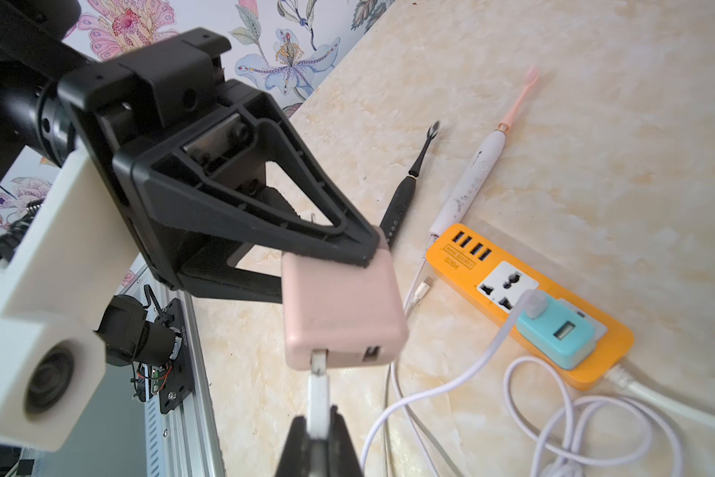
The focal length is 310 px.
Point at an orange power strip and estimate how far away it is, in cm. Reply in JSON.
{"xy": [479, 268], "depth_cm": 27.9}
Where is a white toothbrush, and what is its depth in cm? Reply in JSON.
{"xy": [467, 188], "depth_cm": 32.8}
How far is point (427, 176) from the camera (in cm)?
39.0
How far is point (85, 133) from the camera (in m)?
0.099
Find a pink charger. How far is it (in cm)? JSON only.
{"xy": [342, 302], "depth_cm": 9.9}
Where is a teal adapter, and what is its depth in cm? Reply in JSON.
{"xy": [551, 325], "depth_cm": 19.6}
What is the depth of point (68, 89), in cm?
9.0
